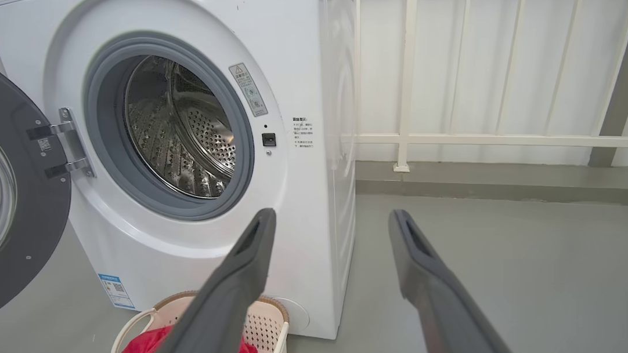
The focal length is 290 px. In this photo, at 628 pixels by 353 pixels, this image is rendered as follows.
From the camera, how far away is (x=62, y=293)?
867 millimetres

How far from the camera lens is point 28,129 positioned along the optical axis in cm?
50.7

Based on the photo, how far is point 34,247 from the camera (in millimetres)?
519

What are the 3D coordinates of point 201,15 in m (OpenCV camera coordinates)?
(-0.168, -0.239, 0.436)

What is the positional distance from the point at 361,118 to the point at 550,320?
1.099 metres

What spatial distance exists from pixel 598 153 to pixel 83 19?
6.460ft

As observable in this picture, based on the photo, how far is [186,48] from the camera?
466 millimetres

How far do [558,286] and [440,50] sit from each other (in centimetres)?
104.7

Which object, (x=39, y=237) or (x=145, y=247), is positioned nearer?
(x=39, y=237)

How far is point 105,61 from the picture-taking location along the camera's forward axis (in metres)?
0.501

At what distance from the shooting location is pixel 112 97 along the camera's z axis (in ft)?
1.892

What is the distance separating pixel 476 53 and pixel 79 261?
1815 millimetres

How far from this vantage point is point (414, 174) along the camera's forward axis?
1.365 m

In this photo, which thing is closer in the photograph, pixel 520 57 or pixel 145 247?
pixel 145 247

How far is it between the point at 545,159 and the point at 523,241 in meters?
0.691

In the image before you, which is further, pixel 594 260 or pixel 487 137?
pixel 487 137

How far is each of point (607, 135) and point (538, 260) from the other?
2.859ft

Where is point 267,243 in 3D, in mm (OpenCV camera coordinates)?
(-16, 23, 96)

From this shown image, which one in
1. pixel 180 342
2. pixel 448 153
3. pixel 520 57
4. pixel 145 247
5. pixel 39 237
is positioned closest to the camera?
pixel 180 342

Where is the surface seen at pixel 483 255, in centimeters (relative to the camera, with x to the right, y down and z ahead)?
(55.4, 25.8, 89.3)

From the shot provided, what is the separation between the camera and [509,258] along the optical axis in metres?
0.868

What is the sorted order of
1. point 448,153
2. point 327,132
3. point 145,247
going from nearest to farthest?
1. point 327,132
2. point 145,247
3. point 448,153

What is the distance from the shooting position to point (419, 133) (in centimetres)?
143.9
